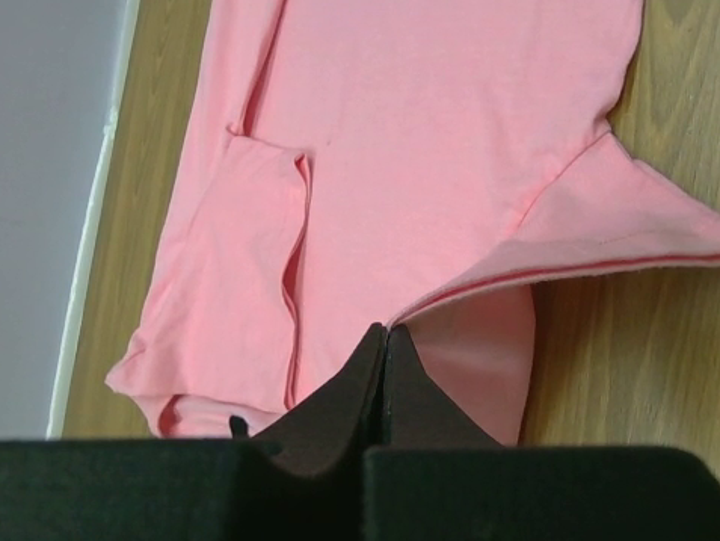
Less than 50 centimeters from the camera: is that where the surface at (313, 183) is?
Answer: Yes.
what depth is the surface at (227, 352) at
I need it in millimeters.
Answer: About 417 millimeters.
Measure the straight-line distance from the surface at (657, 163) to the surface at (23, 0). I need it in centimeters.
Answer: About 58.7 centimeters.
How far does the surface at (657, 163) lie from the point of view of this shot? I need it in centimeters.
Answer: About 23.5 centimeters.
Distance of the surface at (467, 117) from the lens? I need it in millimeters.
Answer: About 303 millimeters.
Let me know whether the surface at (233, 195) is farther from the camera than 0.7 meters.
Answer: No.
